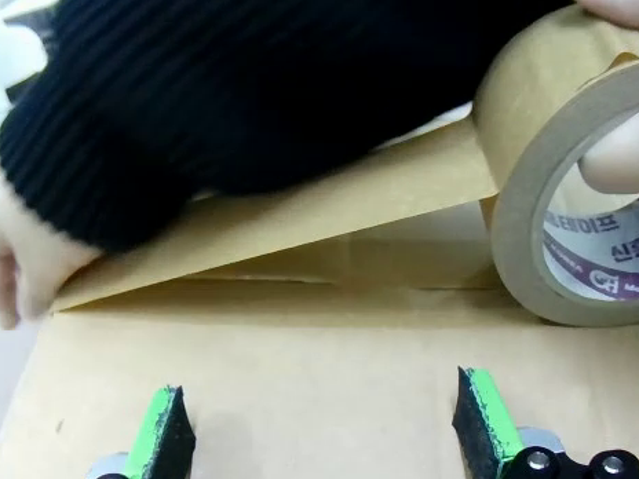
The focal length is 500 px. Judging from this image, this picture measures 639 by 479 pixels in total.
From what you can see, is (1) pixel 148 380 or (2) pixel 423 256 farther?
(2) pixel 423 256

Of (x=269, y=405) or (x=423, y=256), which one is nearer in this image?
(x=269, y=405)

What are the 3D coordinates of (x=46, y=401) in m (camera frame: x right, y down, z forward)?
(-0.094, 0.054, 0.149)

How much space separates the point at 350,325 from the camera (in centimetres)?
16.6

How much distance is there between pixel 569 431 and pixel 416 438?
0.047m

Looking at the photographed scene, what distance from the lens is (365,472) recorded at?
12.7 centimetres

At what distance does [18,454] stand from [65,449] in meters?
0.018

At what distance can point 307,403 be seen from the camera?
144mm

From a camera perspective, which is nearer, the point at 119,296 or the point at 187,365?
the point at 187,365

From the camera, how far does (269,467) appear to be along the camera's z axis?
130 mm

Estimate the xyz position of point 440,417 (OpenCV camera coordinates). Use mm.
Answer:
(35, 51, 137)

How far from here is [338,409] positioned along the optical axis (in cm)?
14.2

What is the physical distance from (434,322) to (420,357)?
15 millimetres

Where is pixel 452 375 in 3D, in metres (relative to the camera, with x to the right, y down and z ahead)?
(0.041, 0.041, 0.148)

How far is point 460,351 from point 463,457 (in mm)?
37

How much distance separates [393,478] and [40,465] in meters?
0.109

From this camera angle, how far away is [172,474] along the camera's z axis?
11.0 centimetres

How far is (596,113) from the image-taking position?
0.363ft

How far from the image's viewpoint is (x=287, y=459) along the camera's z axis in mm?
132

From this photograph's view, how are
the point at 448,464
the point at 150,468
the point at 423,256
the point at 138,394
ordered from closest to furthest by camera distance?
the point at 150,468 < the point at 448,464 < the point at 138,394 < the point at 423,256

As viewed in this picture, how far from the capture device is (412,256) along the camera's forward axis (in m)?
0.190

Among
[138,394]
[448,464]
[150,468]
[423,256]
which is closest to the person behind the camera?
[150,468]

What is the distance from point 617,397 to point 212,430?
0.127 m
